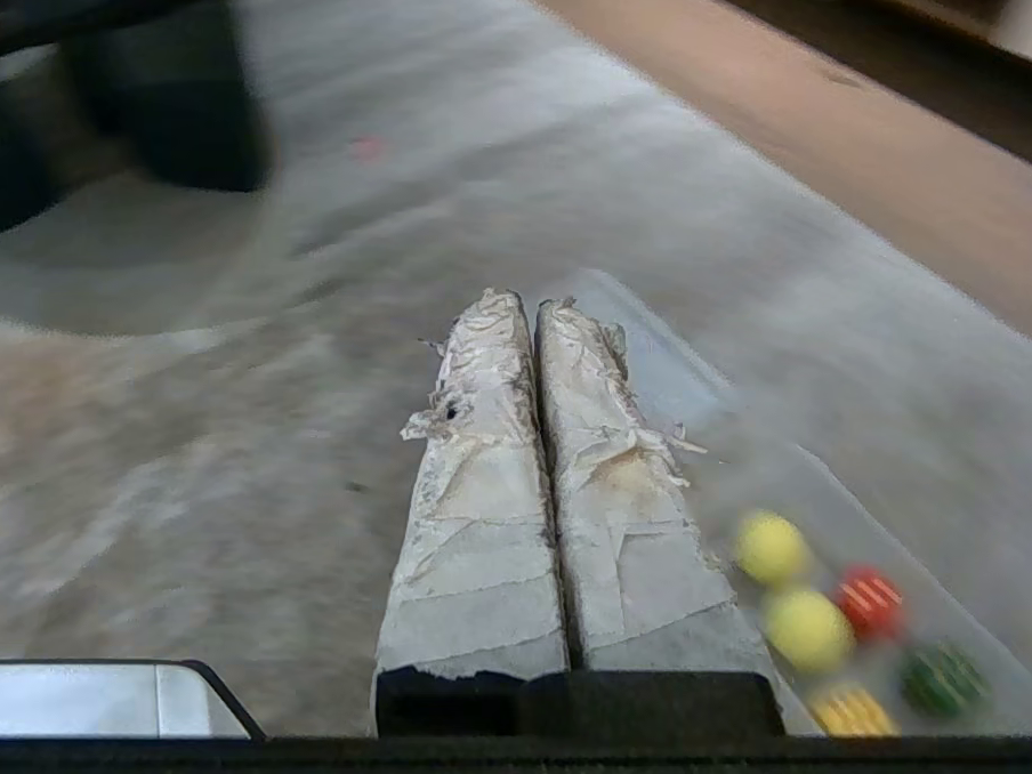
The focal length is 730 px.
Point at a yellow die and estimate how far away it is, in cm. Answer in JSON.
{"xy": [852, 710], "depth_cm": 59.7}
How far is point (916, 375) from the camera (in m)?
0.868
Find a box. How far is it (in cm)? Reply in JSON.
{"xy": [829, 489], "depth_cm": 77.9}
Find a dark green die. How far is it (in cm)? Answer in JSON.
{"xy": [943, 679], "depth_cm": 60.8}
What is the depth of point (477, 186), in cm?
116.4
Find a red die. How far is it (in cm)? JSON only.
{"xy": [870, 602], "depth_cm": 65.1}
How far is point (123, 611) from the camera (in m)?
0.765
